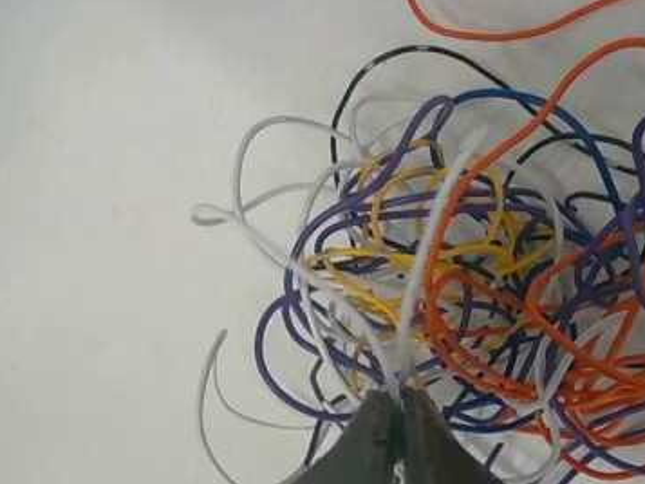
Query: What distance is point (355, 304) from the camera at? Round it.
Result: I'd estimate 7 inches.
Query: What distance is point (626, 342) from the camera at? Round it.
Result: I'd estimate 7 inches.
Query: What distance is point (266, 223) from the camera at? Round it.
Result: I'd estimate 9 inches.
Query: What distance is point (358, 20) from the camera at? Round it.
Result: I'd estimate 8 inches.
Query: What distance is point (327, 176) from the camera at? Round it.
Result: I'd estimate 9 inches.
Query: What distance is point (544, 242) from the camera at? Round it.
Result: I'd estimate 7 inches.
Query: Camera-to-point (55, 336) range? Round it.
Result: Its depth is about 11 inches.
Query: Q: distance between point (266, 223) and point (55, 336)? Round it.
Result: Around 4 inches, point to point.
